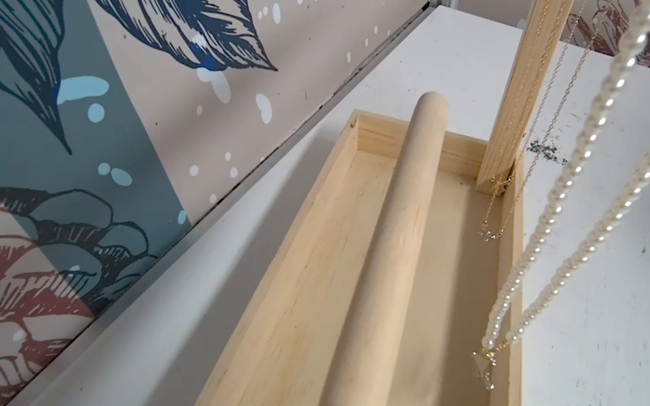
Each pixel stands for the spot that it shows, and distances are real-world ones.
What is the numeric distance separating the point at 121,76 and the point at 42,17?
0.156 ft

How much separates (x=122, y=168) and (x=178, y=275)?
7.3cm

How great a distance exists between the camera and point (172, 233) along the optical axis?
33.8cm

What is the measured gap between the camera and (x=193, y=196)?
347 millimetres

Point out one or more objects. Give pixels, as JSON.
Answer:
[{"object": "pearl necklace", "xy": [579, 155]}]

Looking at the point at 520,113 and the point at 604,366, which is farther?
the point at 520,113

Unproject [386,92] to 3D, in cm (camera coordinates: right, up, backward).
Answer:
(7.2, 11.4, -45.7)

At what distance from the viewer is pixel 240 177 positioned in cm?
38.6

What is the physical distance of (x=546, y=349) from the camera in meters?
0.242

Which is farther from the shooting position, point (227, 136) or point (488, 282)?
point (227, 136)

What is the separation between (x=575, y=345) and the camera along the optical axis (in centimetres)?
24.3

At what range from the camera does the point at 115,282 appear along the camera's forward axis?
30.5cm

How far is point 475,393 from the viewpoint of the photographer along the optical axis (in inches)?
8.77

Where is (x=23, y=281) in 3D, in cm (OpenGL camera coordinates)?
(-16.2, -4.2, -25.5)

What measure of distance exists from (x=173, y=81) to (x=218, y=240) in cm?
10.6

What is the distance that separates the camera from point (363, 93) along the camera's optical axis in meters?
0.456

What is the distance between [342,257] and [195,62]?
6.53 inches

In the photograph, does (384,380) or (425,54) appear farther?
(425,54)
